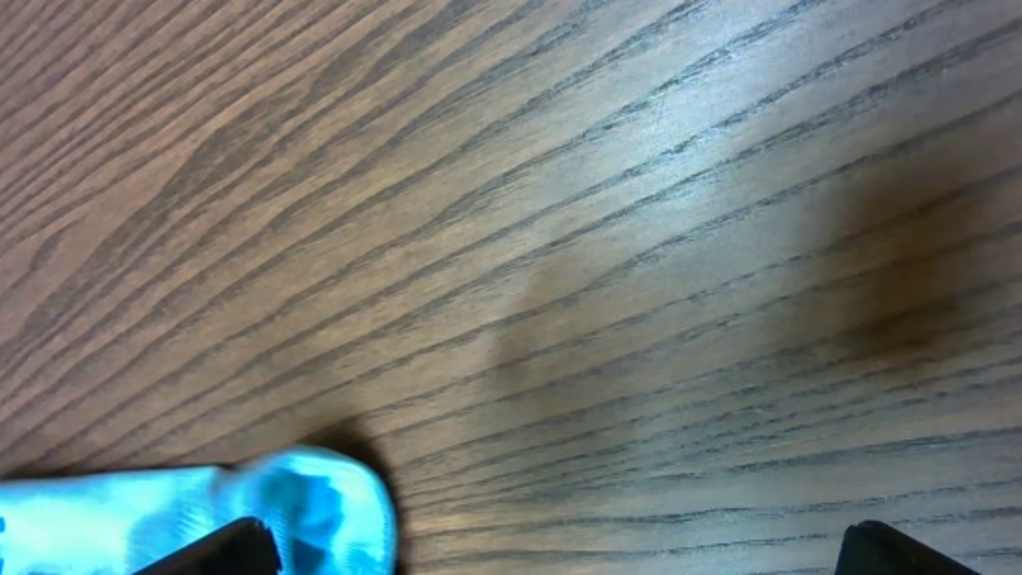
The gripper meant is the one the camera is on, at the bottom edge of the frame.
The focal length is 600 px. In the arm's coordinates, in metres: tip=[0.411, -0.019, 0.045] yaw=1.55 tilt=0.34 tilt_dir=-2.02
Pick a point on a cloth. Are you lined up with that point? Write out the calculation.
Cloth: pixel (308, 483)
Spot straight below the gripper: (626, 418)
Offset right in the picture ≈ -0.092 m
Offset up in the picture ≈ -0.032 m
Picture right, in the arm's axes = (cos(yaw), sin(yaw)) = (cos(1.55), sin(1.55)) = (0.021, 1.000)
Picture up, in the arm's axes = (-sin(yaw), cos(yaw)) = (-1.000, 0.021)
Move = offset right * picture right + offset up * picture up = -0.092 * (0.021, 1.000) + (-0.032) * (-1.000, 0.021) = (0.030, -0.093) m
Goal = tip + move = (0.411, -0.019) + (0.030, -0.093) = (0.441, -0.112) m
Length of the move = sqrt(0.030^2 + (-0.093)^2) = 0.098 m
Lined up (within 0.02 m)? 0.098 >= 0.02, so no
